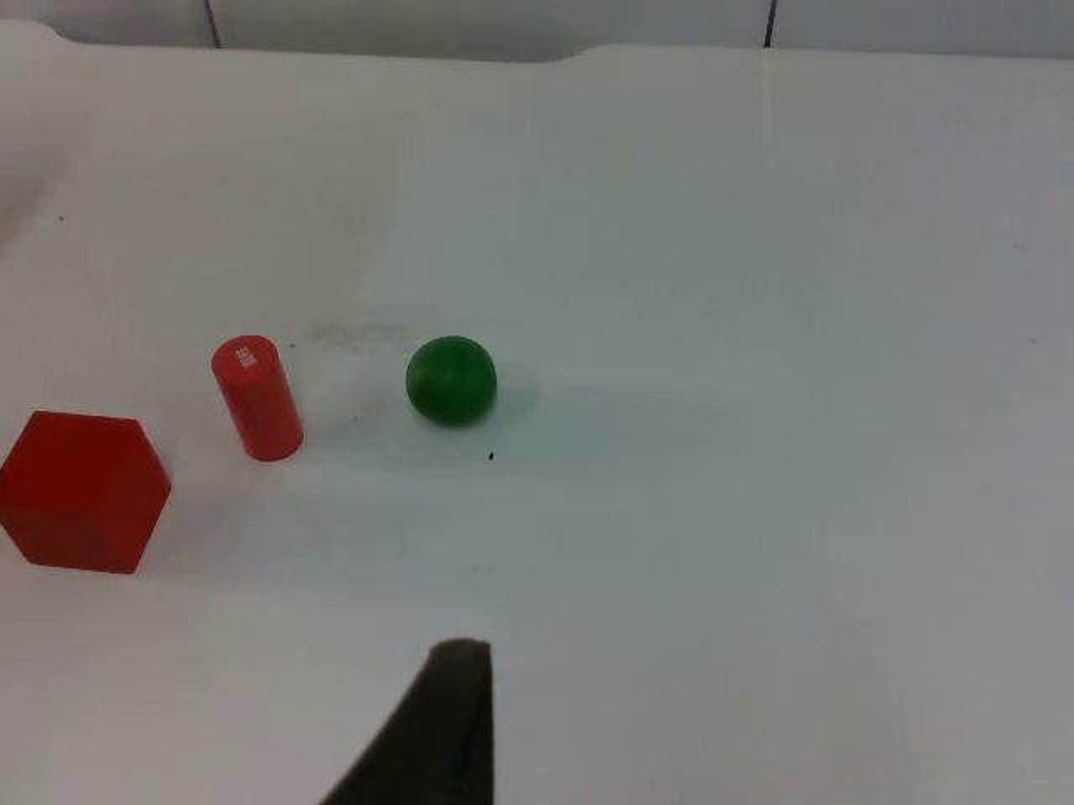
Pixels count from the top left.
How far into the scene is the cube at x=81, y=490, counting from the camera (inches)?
16.7

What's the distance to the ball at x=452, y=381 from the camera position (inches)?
19.1

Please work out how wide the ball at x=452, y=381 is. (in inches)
1.7

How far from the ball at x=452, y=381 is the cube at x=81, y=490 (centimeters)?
16.7

